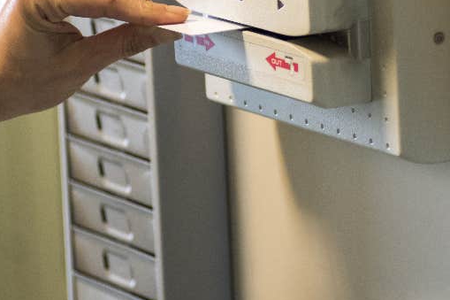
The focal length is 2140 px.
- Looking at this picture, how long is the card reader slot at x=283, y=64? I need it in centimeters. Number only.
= 12
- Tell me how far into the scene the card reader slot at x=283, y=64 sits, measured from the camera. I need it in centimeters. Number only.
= 129
